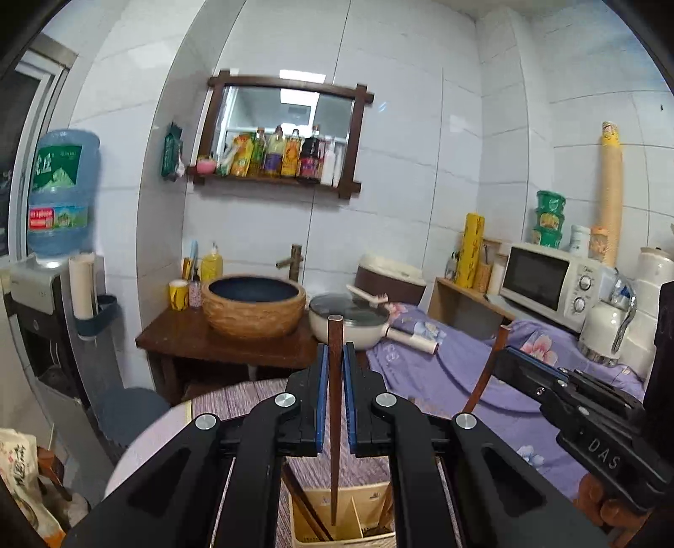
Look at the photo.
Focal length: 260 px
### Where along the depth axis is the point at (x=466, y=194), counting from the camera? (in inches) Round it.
48 in

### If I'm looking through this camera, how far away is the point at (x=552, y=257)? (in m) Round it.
0.69 m

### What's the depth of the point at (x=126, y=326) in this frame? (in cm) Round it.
69 cm

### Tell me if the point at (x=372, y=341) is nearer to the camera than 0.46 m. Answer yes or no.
No

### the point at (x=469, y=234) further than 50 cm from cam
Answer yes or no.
Yes

